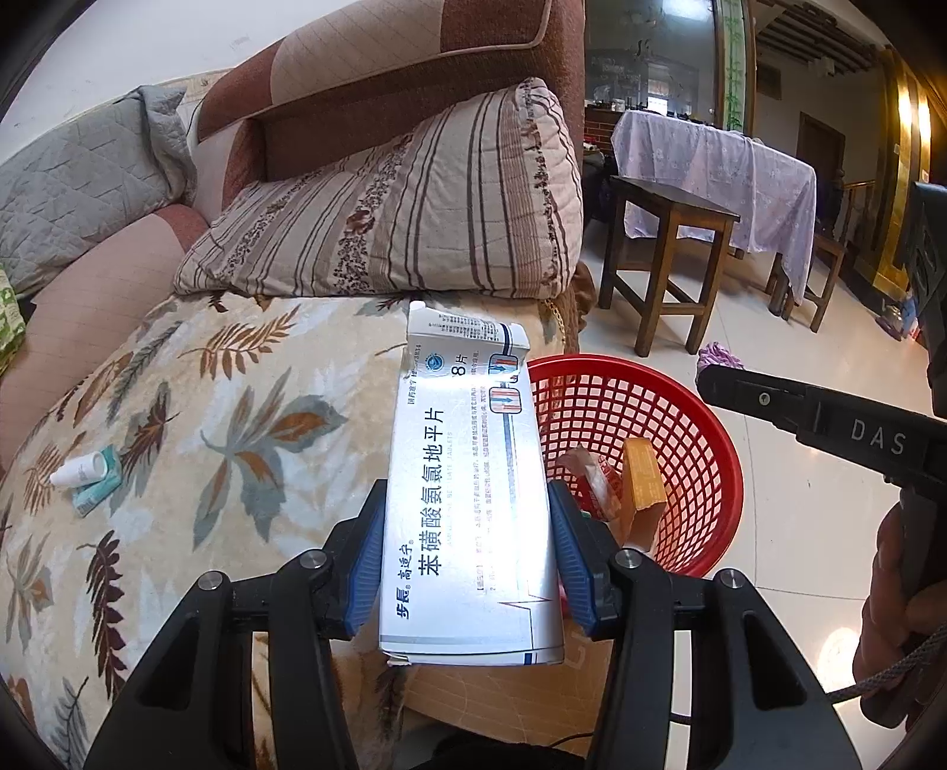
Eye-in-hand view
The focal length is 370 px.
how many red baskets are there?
There is one red basket.
Which of these two is further from the camera: the orange box seen at (643, 474), the wooden stool seen at (669, 261)?
wooden stool
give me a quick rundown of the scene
It's a living area with a sofa covered by a leaf-print throw and some cushions. A gripper is holding a flat white carton with Chinese text in front of the sofa. A plastic basket sits on the tiled floor, with a cloth-covered table further back.
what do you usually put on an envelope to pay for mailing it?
A postage stamp
Which has more distance from the camera: the lilac cloth seen at (728, 160) or the white medicine box seen at (468, 504)?
lilac cloth
will need to grip the white medicine box seen at (468, 504), how wide is it
[m]
0.050
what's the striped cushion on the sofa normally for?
Leaning or resting on
